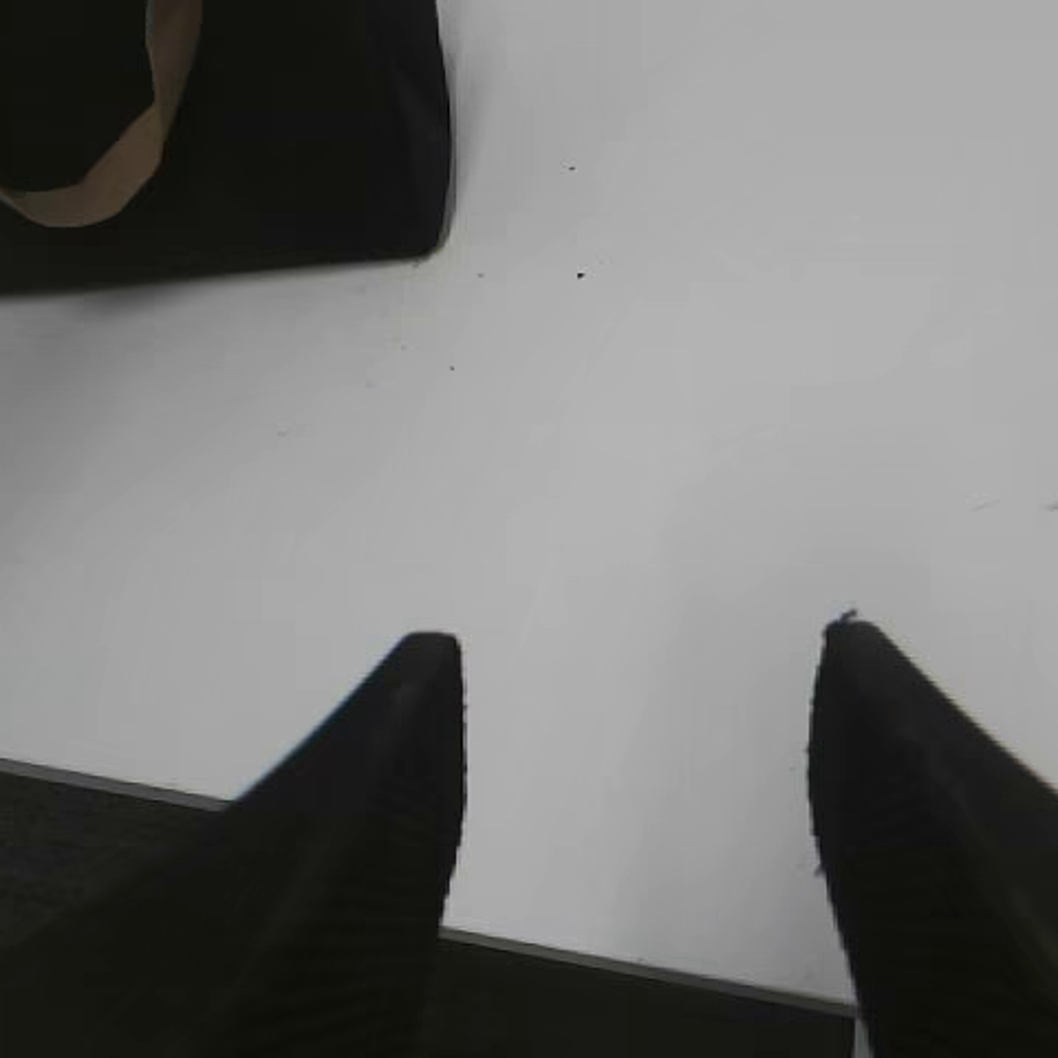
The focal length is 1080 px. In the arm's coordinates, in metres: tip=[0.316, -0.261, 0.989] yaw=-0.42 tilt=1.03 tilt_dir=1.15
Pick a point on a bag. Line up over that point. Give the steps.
Bag: at (208, 111)
Spot straight below the gripper: (635, 1018)
Gap right in the image ≈ -0.149 m
Gap up in the image ≈ 0.289 m
Image right, in the arm's axes = (cos(yaw), sin(yaw)) = (cos(-0.42), sin(-0.42)) = (0.913, -0.408)
Image up, in the arm's axes = (-sin(yaw), cos(yaw)) = (0.408, 0.913)
Move = gap right × image right + gap up × image up = -0.149 × (0.913, -0.408) + 0.289 × (0.408, 0.913) = (-0.018, 0.325) m
Target = tip + move = (0.316, -0.261) + (-0.018, 0.325) = (0.298, 0.064) m
Length of the move = √((-0.018)² + 0.325²) = 0.325 m
Lined up to begin with (within 0.02 m)? 0.325 ≥ 0.02, so no
